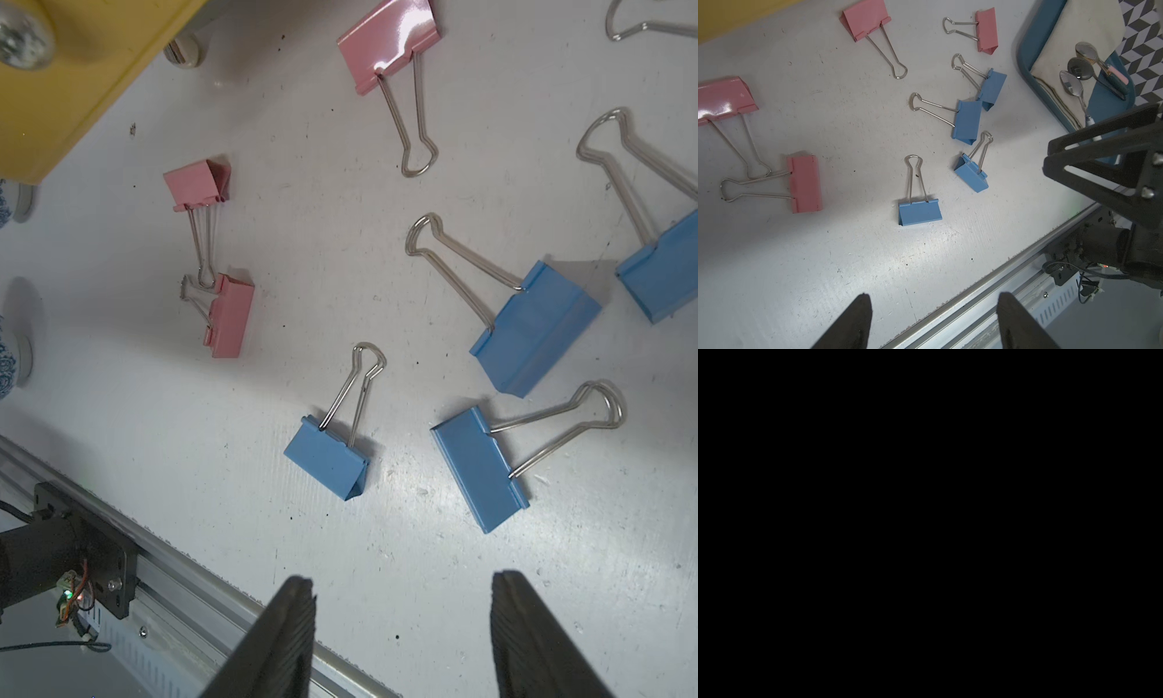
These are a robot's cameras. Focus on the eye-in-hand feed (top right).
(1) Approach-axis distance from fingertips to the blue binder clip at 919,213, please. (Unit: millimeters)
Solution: 138
